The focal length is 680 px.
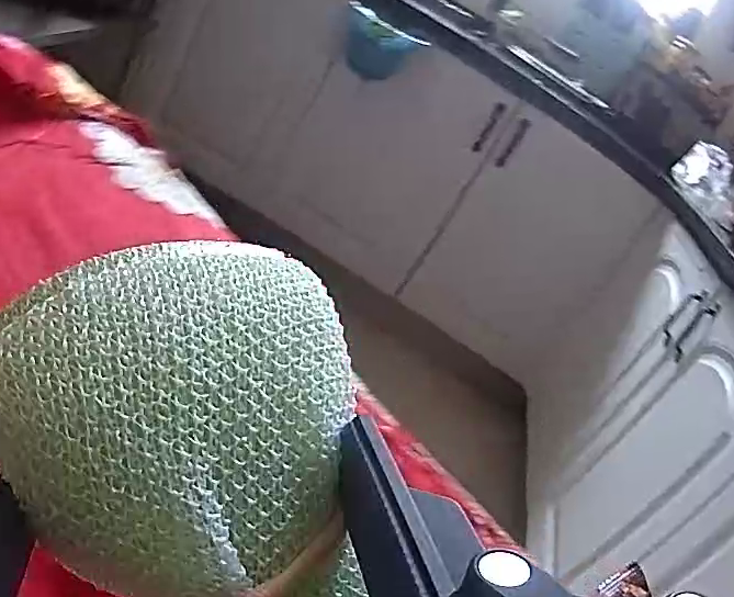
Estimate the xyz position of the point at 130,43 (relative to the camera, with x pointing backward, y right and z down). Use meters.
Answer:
(-1.490, -0.553, -0.627)

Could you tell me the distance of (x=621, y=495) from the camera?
3.398ft

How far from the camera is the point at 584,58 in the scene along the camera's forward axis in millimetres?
1836

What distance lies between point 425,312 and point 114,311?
1620 mm

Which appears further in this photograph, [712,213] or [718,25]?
[718,25]

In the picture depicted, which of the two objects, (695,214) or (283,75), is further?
(283,75)

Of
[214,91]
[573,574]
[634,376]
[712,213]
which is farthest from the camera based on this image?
[214,91]

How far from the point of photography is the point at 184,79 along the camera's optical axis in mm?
1548

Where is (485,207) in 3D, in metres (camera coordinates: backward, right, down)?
(-1.558, 0.281, -0.205)

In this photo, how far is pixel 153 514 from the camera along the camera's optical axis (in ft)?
0.287

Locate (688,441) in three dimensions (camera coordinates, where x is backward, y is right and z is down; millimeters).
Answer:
(-952, 511, 216)

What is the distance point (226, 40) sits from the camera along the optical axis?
58.65 inches

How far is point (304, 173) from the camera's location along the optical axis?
1604 millimetres

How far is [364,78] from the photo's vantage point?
58.10 inches

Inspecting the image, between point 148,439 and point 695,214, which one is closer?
point 148,439

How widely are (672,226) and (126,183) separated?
1262 mm

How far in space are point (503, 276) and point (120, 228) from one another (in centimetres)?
128.7

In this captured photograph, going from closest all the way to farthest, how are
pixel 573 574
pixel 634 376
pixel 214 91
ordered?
pixel 573 574 < pixel 634 376 < pixel 214 91

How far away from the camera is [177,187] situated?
54.6 cm

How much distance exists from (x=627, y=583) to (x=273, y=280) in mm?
219

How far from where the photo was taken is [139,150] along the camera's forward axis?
0.555 m

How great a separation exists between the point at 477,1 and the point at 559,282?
87.0 centimetres

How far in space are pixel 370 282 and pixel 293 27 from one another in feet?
2.109
